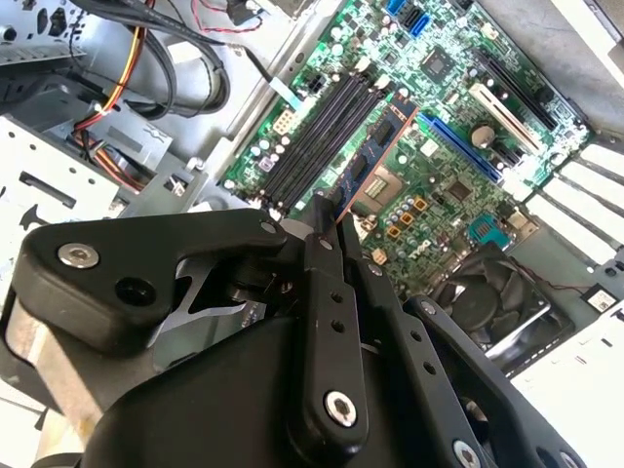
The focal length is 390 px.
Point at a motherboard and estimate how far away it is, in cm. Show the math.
Pixel: (478, 131)
Edge pixels: (305, 63), (536, 226)
Apparent size = √((536 - 305)² + (226 - 63)²) = 283 px
Physical size ≈ 25.1 cm
Distance from the camera = focal length · physical size / apparent size = 390 · 25.1 / 283 = 34.6 cm
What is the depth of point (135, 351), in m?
0.069
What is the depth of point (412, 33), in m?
0.298
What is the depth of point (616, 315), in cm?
24.3
